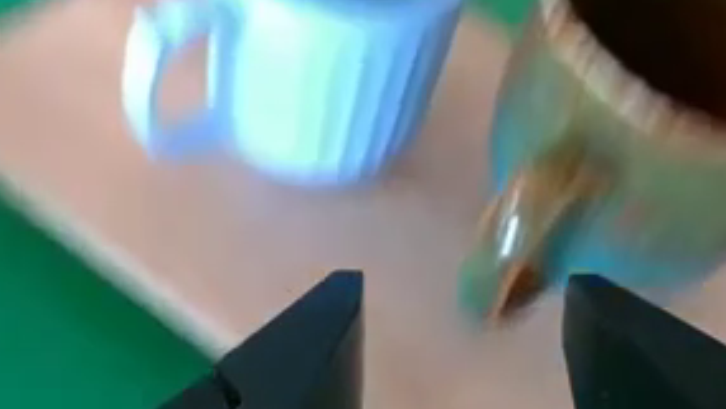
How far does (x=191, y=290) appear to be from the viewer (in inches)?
11.00

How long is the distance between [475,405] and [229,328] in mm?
83

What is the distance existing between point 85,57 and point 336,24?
14.8 centimetres

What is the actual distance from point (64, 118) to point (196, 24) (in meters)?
0.10

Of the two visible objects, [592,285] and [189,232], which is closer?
[592,285]

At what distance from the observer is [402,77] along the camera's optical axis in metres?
0.27

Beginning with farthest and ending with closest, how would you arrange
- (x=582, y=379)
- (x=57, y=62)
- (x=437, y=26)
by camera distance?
1. (x=57, y=62)
2. (x=437, y=26)
3. (x=582, y=379)

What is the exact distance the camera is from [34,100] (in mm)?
325

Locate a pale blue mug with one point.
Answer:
(323, 1)

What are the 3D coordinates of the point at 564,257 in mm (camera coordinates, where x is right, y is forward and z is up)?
(61, 245, -16)

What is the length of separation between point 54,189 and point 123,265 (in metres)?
0.04

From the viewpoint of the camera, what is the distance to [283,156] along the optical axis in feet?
0.95

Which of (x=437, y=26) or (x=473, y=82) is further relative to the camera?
(x=473, y=82)

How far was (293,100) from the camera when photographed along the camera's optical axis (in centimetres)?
26.7

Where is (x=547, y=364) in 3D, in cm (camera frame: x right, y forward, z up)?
(6.3, 28.1, -5.4)

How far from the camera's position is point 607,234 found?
234 mm

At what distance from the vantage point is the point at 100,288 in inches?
13.60

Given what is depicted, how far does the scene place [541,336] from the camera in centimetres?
28.7

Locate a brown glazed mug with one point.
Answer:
[689, 102]
